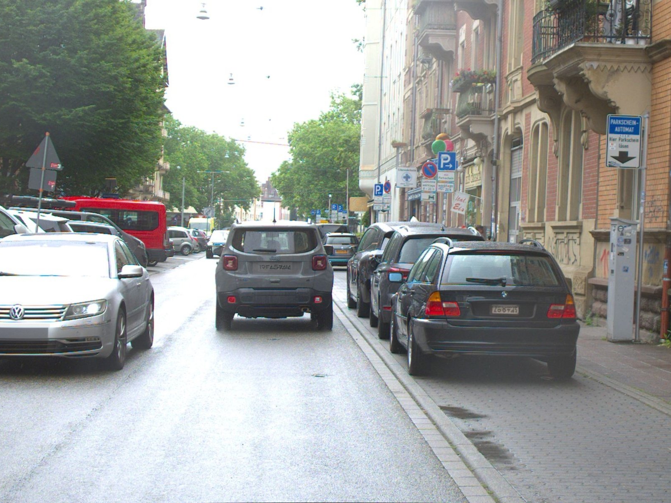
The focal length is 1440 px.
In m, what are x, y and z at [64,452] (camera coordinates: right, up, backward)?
(-1.81, -1.34, -9.58)

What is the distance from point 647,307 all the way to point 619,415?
33.3 feet

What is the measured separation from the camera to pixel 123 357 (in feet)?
50.0

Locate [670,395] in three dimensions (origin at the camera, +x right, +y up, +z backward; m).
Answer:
(3.20, -1.36, -13.77)

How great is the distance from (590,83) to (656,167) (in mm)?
3065

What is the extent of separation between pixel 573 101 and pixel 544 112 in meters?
4.18

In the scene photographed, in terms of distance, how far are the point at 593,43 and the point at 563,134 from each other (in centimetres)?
778

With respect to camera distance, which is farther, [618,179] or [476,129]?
[476,129]

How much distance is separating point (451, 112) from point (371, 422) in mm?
38022

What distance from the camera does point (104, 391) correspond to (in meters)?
13.1

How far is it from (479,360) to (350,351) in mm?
3639

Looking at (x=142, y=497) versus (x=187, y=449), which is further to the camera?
(x=187, y=449)

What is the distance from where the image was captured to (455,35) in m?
46.4

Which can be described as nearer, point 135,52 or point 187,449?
point 187,449

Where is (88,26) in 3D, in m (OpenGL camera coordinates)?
(-9.15, 8.27, -53.02)

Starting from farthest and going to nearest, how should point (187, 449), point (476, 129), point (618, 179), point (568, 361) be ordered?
1. point (476, 129)
2. point (618, 179)
3. point (568, 361)
4. point (187, 449)

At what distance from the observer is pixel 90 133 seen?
5642cm

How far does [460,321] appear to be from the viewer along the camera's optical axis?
14.3m

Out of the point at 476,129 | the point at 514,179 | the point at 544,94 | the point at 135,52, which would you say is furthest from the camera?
the point at 135,52

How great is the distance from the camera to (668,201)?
2045 cm

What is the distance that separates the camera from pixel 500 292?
46.7 ft

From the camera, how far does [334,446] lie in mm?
10072

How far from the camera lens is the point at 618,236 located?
2341 centimetres
